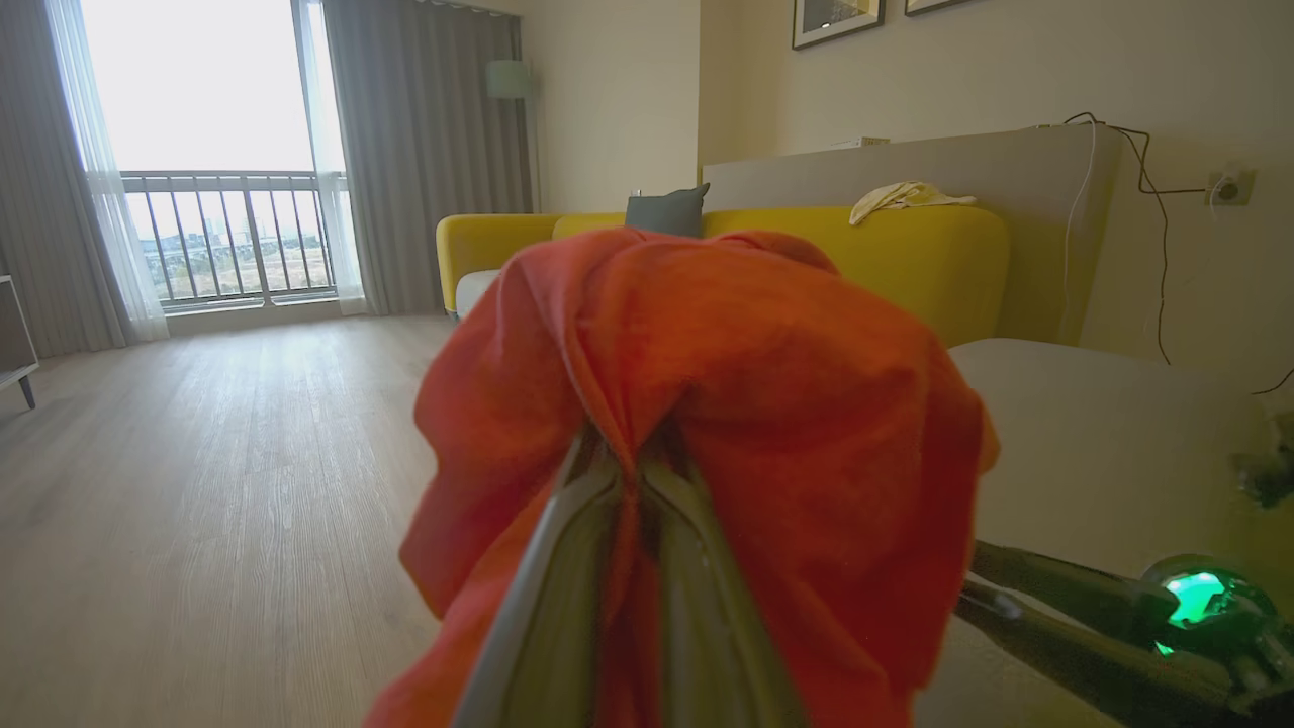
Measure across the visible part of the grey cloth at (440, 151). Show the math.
Real size ≈ 115.4 cm
Edges: (346, 158), (525, 146)
Apparent size = √((525 − 346)² + (158 − 146)²) = 179 px
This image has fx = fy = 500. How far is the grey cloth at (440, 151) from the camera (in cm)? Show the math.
Distance from the camera = focal length × real size / apparent size = 500 × 115.4 / 179 = 322.3 cm
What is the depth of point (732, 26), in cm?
225.8
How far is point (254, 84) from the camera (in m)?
2.668
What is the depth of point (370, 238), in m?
3.063
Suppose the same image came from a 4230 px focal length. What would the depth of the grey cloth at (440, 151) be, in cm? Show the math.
Distance from the camera = focal length × real size / apparent size = 4230 × 115.4 / 179 = 2727.1 cm
